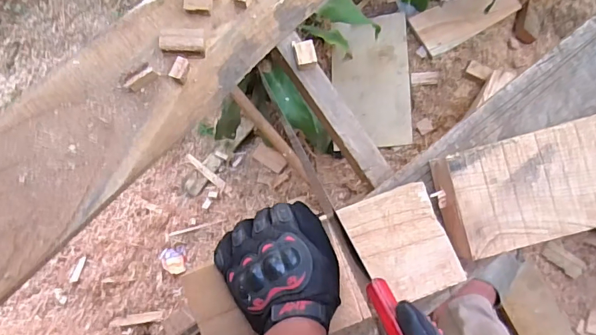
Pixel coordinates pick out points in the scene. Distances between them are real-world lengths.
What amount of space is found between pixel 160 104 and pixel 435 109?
900 mm

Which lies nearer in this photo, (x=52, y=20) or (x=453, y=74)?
(x=453, y=74)

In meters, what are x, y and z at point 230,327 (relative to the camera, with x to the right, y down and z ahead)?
(-0.072, 0.171, 0.478)

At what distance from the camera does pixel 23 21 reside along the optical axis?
1936 mm

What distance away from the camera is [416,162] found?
559mm

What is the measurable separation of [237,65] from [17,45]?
178.4 cm

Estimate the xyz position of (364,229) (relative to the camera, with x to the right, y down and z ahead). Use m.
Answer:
(0.073, 0.068, 0.491)

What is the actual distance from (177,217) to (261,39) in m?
0.903

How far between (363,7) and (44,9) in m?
1.462

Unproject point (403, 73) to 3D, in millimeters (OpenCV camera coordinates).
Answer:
(300, -270, 1281)

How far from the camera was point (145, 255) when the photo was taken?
1.312 metres

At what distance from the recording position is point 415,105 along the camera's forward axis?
1.278m

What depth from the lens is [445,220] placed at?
1.733 feet

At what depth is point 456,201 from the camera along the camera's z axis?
1.627ft

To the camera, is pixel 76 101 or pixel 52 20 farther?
pixel 52 20

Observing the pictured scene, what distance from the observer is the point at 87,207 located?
0.554 metres

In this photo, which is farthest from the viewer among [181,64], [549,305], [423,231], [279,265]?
[549,305]

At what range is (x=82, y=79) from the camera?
0.570 metres

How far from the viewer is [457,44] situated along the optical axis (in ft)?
4.279

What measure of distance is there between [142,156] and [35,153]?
132 millimetres

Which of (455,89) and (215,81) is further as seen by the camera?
(455,89)

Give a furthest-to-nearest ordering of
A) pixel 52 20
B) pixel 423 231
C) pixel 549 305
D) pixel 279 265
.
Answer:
1. pixel 52 20
2. pixel 549 305
3. pixel 423 231
4. pixel 279 265

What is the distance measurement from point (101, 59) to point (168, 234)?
85.0 centimetres
